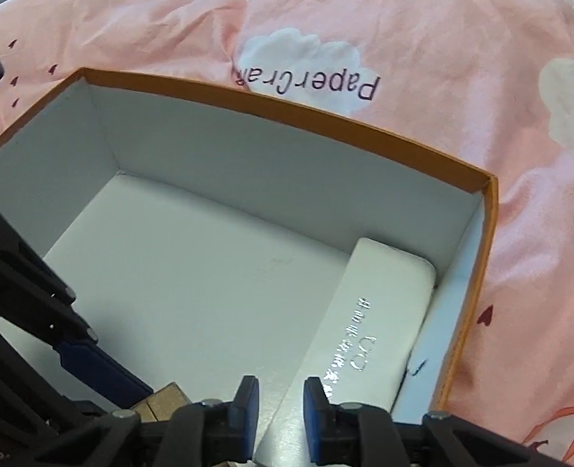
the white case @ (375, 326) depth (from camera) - 22.2 centimetres.
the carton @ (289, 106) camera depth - 21.0 centimetres.
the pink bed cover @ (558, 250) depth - 21.1 centimetres.
